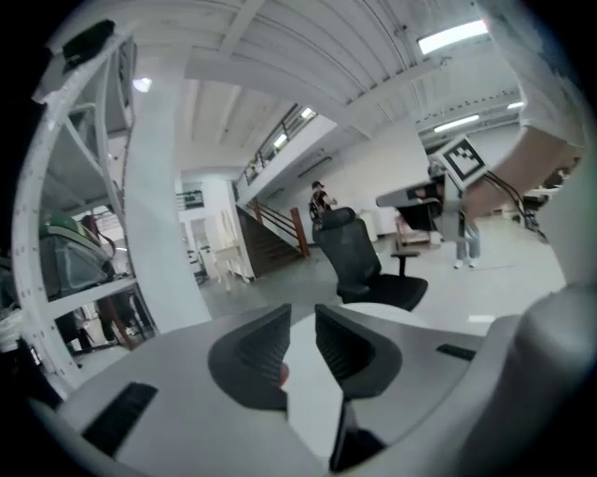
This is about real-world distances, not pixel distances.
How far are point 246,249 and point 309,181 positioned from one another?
2.934 meters

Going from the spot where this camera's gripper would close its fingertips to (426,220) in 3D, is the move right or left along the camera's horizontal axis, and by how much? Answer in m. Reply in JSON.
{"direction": "right", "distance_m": 0.219}

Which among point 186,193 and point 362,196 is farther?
point 186,193

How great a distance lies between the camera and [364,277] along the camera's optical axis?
109.4 centimetres

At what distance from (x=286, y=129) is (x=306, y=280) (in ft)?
11.685

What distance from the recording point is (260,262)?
3137mm

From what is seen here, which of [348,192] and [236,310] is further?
[348,192]

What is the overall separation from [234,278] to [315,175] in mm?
3642

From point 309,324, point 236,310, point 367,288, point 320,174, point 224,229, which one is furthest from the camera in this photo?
point 320,174

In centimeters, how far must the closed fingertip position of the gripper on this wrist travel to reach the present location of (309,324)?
47.0

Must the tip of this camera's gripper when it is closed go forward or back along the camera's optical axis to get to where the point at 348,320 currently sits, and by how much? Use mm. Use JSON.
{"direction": "back", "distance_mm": 32}

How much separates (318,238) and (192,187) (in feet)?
19.633

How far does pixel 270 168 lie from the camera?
11.839 feet

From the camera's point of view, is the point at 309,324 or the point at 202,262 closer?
the point at 309,324

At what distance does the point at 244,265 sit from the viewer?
248.8 centimetres

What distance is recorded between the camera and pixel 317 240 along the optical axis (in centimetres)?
113.5

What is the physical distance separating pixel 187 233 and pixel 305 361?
570.2 cm

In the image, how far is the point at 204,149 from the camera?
4.158m

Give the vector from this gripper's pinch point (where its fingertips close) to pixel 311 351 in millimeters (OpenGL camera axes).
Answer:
(23, -298, -250)

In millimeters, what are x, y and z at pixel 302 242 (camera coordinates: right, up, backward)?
(47, -134, -3642)

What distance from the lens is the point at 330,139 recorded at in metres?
2.854

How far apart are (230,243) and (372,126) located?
13.160ft

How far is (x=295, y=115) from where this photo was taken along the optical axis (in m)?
2.776

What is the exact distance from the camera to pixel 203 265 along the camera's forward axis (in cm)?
398.0

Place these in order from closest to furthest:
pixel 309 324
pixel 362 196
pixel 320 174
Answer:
pixel 309 324, pixel 362 196, pixel 320 174

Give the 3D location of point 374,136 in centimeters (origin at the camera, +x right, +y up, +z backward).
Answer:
(179.4, 247.5, -275.2)

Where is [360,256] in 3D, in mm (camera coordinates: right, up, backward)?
(509, -164, -1138)
